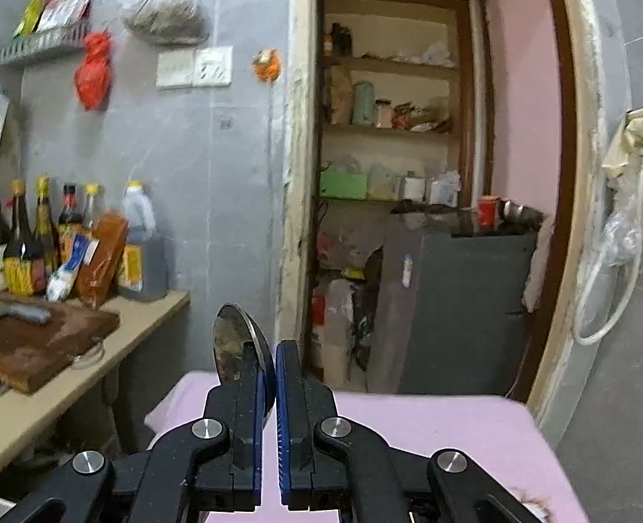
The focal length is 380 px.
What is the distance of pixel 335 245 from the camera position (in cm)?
200.4

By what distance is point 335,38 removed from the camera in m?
1.83

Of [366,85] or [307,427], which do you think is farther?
[366,85]

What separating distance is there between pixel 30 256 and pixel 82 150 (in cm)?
29.3

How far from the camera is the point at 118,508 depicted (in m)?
0.06

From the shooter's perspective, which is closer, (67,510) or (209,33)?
(67,510)

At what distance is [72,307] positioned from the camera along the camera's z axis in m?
0.59

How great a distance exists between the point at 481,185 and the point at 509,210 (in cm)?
66.5

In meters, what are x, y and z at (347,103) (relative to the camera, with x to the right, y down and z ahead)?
(0.161, -0.848, 1.946)

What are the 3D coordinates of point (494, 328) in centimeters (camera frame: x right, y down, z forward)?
(60.9, 23.1, 122.2)

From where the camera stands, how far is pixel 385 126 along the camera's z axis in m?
1.96

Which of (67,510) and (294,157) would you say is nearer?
(67,510)

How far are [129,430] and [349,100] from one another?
184.8 centimetres

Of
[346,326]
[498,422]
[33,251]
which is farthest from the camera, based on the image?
[346,326]

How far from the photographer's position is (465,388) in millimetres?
1279

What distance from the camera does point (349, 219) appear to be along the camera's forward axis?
206.7 cm

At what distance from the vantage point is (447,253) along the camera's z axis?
1152 millimetres

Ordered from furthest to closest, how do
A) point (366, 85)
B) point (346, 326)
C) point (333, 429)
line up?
point (366, 85), point (346, 326), point (333, 429)

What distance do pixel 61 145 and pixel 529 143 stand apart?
161.5 centimetres

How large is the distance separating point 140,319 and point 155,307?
65 mm

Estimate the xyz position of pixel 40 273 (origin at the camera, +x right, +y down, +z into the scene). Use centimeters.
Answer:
(-60.3, 2.9, 66.2)

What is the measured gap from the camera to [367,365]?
1763 mm

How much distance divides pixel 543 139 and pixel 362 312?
113.1 cm
